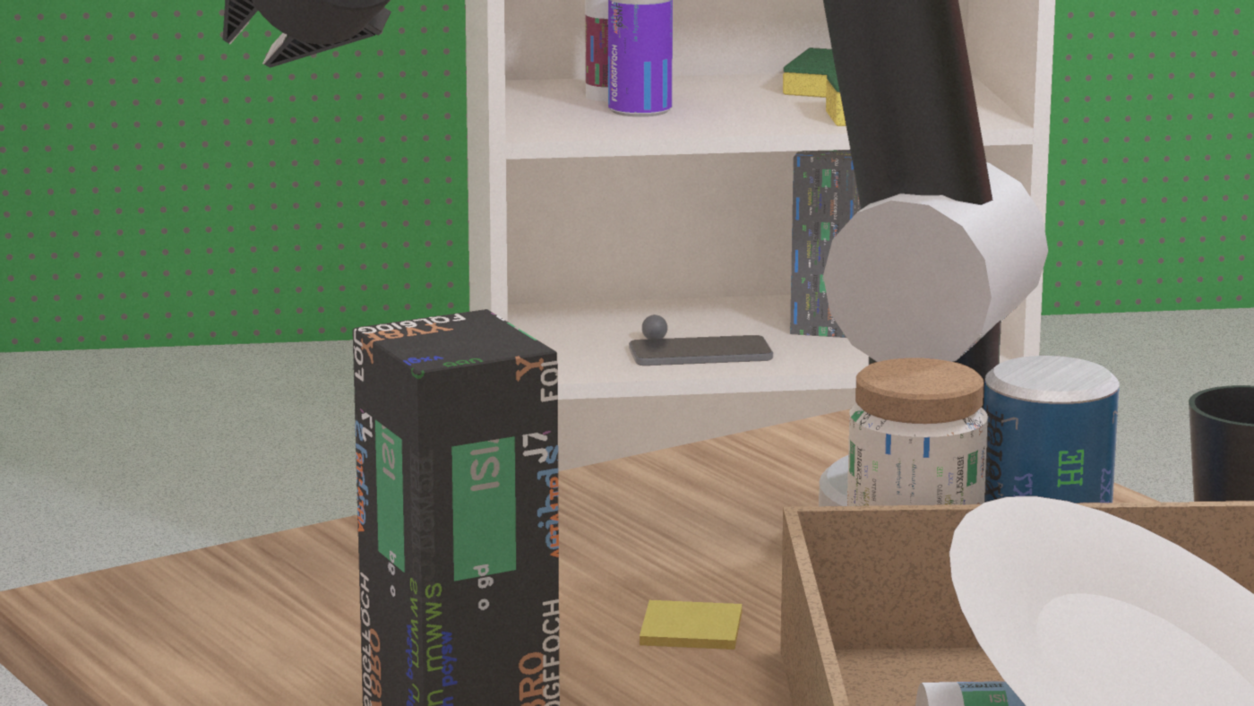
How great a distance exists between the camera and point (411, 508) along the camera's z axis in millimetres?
1296

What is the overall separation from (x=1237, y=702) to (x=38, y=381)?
9.221ft

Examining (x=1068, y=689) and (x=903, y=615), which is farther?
(x=903, y=615)

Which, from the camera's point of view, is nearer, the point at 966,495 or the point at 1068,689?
the point at 1068,689

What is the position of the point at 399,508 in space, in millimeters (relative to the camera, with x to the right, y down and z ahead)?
(-99, 68, 1308)

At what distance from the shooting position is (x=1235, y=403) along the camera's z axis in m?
1.560

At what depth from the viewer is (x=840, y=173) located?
123.17 inches

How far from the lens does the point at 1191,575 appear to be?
1.345 m

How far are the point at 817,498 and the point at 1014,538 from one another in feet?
1.251

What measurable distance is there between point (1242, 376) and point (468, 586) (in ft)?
9.068

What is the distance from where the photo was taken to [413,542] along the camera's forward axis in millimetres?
1299

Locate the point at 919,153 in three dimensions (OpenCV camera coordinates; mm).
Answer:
(148, -101, 1513)

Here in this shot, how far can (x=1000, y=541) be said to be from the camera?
1280mm

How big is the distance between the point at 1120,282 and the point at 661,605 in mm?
2783

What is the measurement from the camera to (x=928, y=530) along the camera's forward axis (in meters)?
1.438

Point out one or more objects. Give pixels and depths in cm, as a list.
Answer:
- tile [691,624]: 147.8 cm

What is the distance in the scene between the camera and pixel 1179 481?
3.542 m
